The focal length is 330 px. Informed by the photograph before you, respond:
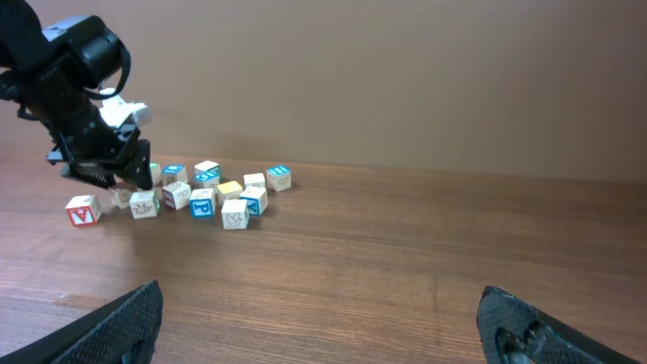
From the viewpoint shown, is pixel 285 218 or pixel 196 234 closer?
pixel 196 234

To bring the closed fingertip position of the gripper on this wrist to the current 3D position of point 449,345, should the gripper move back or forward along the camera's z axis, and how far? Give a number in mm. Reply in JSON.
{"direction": "forward", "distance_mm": 189}

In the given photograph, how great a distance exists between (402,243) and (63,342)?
386 millimetres

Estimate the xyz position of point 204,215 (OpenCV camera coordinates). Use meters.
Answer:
(-0.165, 0.050, 0.465)

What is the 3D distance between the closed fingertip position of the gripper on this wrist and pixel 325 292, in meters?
0.257

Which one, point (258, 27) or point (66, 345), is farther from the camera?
point (258, 27)

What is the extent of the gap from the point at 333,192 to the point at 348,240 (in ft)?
0.413

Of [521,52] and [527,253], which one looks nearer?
[527,253]

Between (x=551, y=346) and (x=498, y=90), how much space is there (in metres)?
0.555

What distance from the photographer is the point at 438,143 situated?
0.584 m

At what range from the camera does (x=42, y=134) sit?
0.698 m

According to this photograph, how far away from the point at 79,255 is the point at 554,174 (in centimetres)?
73.6

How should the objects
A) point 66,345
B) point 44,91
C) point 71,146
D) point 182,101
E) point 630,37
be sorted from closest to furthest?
point 66,345 → point 44,91 → point 71,146 → point 630,37 → point 182,101

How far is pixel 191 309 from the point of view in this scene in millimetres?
317

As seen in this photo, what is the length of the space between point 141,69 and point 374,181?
0.475 metres

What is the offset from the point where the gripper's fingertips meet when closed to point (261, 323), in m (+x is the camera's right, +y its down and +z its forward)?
(-0.055, 0.098, 0.210)

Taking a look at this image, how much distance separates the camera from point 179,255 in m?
0.391

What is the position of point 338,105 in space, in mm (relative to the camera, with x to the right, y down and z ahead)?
(31, -133, 581)

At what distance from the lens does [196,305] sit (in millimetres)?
321

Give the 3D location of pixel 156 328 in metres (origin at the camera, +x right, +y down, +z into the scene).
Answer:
(-0.047, 0.042, 0.092)

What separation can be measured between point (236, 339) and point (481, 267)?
27.5 centimetres

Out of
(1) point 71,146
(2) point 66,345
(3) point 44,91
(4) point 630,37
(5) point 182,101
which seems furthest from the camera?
(5) point 182,101

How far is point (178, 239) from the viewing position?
16.52 inches

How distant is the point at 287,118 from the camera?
605 mm

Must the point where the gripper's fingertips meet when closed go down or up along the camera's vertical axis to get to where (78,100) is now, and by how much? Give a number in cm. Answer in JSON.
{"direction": "up", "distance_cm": 12.4}

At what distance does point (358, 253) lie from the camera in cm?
39.6

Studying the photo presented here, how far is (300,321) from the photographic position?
0.307 m
